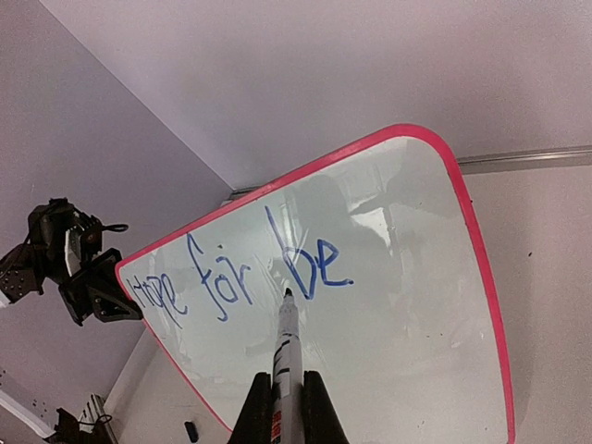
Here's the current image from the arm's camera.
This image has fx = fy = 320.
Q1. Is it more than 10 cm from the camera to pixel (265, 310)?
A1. Yes

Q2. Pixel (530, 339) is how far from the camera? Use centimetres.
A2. 24.6 cm

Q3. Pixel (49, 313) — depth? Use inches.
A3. 24.5 in

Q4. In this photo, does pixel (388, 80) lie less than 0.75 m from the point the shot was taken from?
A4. Yes

